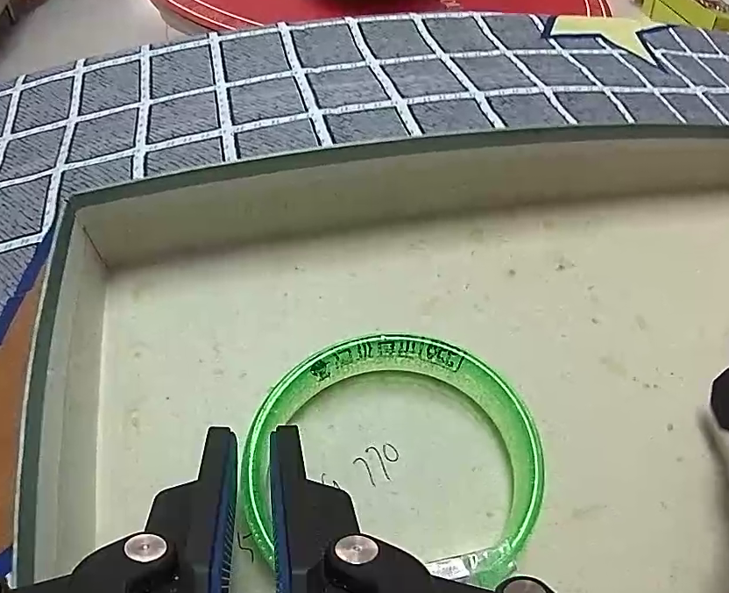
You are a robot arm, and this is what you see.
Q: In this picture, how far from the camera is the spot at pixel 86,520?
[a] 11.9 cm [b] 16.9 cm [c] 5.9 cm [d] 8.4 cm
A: a
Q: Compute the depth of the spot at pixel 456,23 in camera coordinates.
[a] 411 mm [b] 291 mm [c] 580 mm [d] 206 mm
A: b
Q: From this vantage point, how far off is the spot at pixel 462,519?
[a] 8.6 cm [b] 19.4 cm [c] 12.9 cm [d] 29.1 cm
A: c
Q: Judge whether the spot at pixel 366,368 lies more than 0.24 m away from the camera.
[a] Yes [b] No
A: b
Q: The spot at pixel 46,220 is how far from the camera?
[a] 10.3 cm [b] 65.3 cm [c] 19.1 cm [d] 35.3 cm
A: c
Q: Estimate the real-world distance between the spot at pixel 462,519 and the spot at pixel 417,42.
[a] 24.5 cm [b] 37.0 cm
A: a
